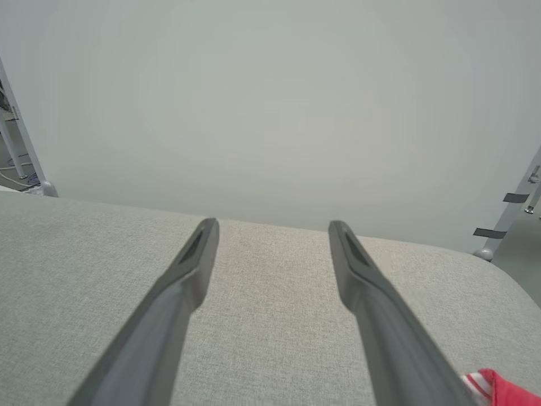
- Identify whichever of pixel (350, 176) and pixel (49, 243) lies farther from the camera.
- It's pixel (350, 176).
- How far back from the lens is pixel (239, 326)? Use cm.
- Approximately 28.4 centimetres.
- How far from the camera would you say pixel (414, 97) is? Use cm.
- 50.5 centimetres or so.
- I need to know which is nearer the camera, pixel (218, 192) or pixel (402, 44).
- It's pixel (402, 44).
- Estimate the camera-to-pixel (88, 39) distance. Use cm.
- About 55.6 centimetres from the camera.
